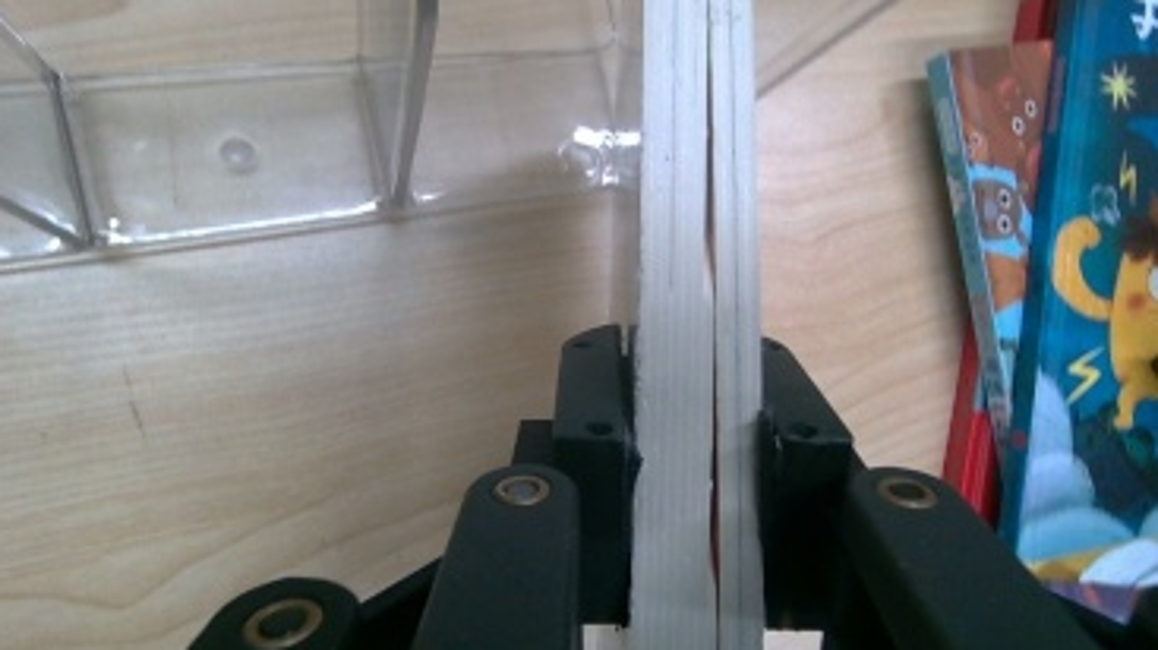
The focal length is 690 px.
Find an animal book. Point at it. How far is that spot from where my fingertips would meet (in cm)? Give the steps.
Where the fingertips would meet: at (663, 387), depth ≈ 11.2 cm
Animal book: at (989, 80), depth ≈ 25.4 cm
Forward = object depth − fingertip depth = 25.4 − 11.2 = 14.2 cm
Right of the fingertips ≈ 13.4 cm
Down from the fingertips ≈ -11.2 cm
Distance = √(forward² + right² + down²) = √(14.2² + 13.4² + (-11.2)²) = 22.5 cm
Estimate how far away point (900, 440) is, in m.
0.266
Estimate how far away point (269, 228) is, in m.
0.197
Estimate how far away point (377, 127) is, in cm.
20.6
